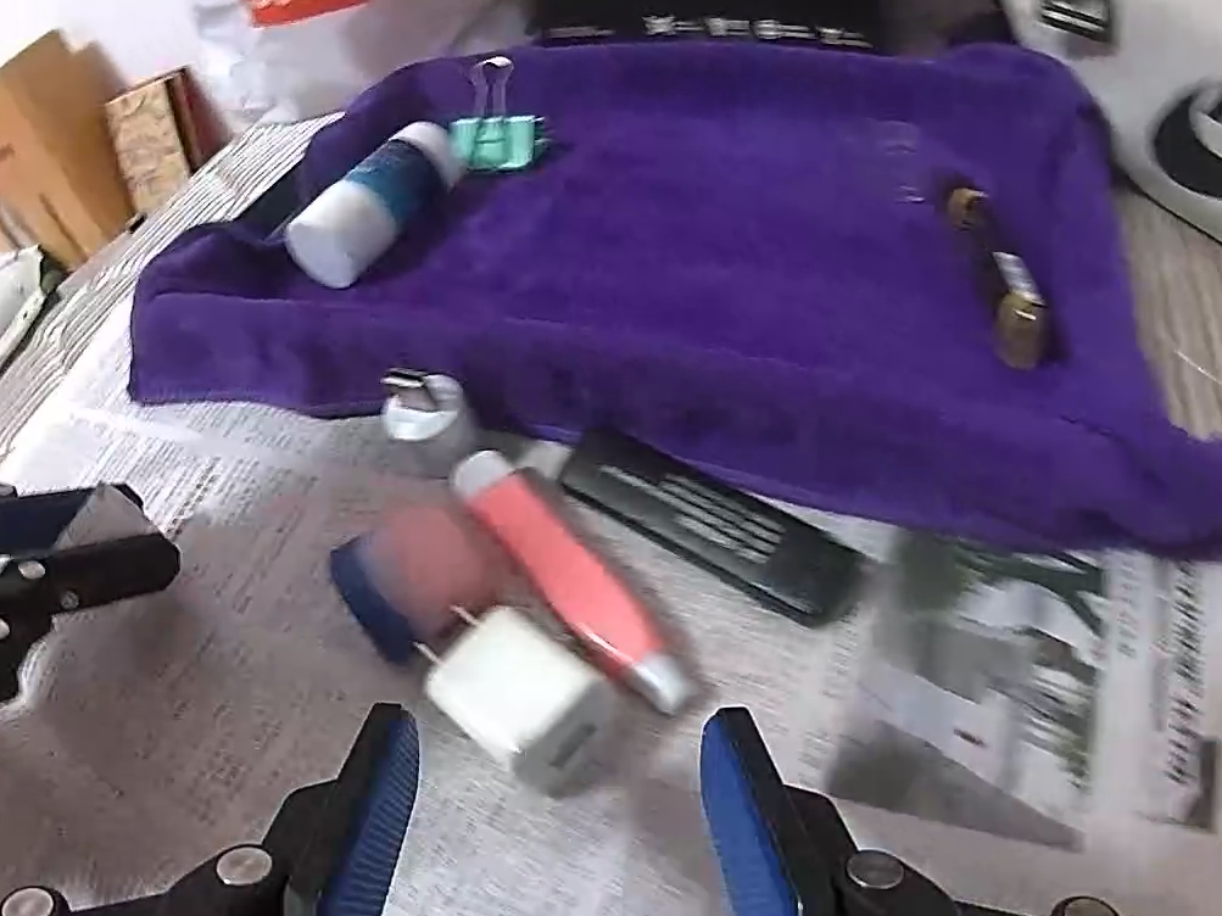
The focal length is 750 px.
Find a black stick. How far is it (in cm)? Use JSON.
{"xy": [710, 524], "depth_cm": 17.4}
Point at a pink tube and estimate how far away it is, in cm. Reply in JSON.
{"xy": [570, 579], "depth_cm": 17.5}
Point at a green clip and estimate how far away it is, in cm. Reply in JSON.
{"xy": [503, 140], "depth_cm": 29.9}
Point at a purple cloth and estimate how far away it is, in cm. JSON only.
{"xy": [729, 280], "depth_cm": 23.0}
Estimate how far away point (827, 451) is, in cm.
16.6
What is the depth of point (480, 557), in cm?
18.1
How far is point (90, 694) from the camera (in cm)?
19.8
